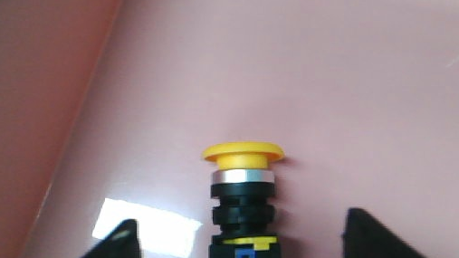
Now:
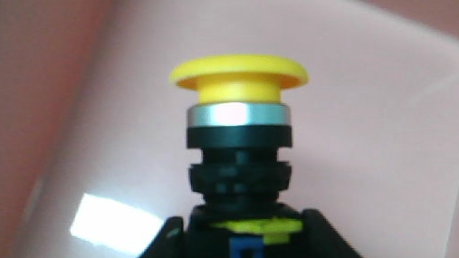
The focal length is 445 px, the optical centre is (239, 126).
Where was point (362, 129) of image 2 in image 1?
[377, 56]
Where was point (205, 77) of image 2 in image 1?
moved
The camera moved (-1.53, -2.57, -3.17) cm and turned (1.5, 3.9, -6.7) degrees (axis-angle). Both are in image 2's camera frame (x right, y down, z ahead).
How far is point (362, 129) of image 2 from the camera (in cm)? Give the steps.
Same point in image 1: (377, 56)
Lens distortion: small
Without the rotation = (377, 56) rotated by (-1.5, -3.9, 6.7) degrees = (350, 84)
Shift in y = 84 − 129 = -45 px
Pixels from centre = 84 − 126 = -42 px
Depth = (focal length × move down − pixels from centre × move ahead) / shift = (445 × (-2.57) − (-42) × (-3.17)) / (-45) = (-1143.65 − 133.14) / (-45) = -1276.79 / (-45) = 28.4 cm
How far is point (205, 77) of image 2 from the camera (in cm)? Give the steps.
Same point in image 1: it moved, so can't triangulate
Depth ≈ 10.8 cm
